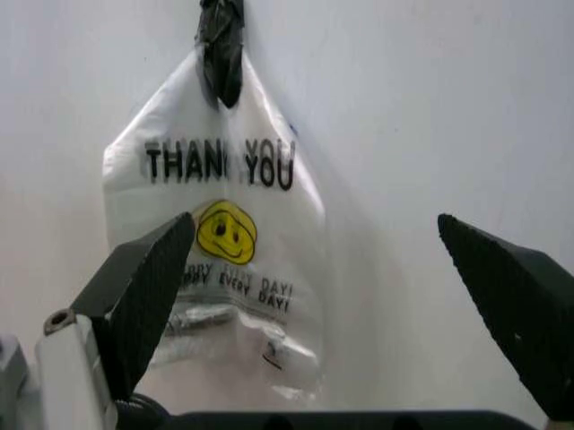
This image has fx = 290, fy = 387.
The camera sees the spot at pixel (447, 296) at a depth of 16.9 inches.
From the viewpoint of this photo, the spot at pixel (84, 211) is 20.2 inches away.
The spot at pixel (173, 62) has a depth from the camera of 16.9 inches.
